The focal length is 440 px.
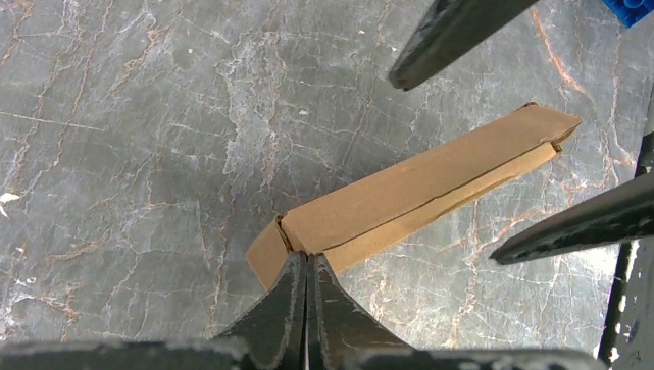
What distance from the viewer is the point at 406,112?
0.922 ft

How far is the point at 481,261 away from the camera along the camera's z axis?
26.3 cm

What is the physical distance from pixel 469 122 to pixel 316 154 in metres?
0.11

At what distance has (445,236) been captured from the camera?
0.858ft

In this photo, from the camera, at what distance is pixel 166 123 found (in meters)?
0.24

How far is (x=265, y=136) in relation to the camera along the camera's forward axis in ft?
0.82

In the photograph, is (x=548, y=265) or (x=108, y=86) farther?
(x=548, y=265)

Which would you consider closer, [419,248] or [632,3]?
[419,248]

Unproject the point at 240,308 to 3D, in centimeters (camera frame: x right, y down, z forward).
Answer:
(-4.4, 6.2, 21.8)

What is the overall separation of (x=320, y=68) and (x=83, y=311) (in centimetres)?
18.6

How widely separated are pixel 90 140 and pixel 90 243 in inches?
2.13

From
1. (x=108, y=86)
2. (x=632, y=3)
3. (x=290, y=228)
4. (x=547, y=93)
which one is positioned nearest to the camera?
(x=290, y=228)

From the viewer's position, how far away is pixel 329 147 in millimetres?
259

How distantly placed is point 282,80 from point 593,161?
0.22 meters

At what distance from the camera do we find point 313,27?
0.28 m

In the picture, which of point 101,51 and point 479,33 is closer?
point 479,33

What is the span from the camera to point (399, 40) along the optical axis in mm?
297

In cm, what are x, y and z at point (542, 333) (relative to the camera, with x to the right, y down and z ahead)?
(12.7, 8.8, 25.9)

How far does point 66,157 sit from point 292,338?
19.3 centimetres

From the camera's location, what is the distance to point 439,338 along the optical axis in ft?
0.79

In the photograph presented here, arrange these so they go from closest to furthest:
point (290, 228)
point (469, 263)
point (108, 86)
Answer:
point (290, 228)
point (108, 86)
point (469, 263)

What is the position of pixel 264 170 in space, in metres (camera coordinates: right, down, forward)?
(-0.035, -0.008, 0.244)

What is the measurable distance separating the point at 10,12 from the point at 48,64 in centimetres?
3.6
